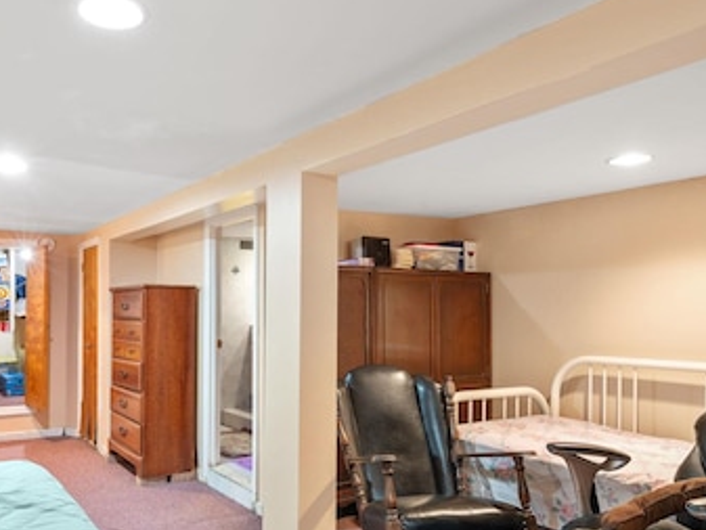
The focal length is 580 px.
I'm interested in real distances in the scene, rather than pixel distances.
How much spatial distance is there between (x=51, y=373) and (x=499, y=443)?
4.73m

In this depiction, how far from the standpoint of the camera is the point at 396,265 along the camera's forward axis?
15.7 feet

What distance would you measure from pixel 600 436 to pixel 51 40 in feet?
12.3

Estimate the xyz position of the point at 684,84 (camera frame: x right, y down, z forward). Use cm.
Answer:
(118, -65, 251)

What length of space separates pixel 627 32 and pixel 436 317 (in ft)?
10.4

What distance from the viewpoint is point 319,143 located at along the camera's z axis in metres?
2.72

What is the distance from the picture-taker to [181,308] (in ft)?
15.5

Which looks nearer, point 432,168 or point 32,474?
point 32,474

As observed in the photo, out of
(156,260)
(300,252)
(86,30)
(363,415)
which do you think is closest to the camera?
(86,30)

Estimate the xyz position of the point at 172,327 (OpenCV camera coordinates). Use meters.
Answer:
(-1.52, 0.53, 4.67)

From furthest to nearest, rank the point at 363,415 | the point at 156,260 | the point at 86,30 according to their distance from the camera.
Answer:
the point at 156,260 > the point at 363,415 > the point at 86,30

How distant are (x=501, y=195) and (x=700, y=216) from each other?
115cm

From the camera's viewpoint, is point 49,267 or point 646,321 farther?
point 49,267

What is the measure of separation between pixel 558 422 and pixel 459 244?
1.60 metres

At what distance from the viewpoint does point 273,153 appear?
9.95ft

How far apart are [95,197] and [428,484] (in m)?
3.03

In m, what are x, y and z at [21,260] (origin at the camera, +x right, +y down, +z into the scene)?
(-4.33, -0.07, 6.98)

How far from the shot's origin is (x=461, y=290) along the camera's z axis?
4.97 metres

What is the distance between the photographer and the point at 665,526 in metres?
2.69

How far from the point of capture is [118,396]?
4.91m

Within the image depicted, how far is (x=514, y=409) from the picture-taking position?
4.83 meters

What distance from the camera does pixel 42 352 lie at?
5835 mm
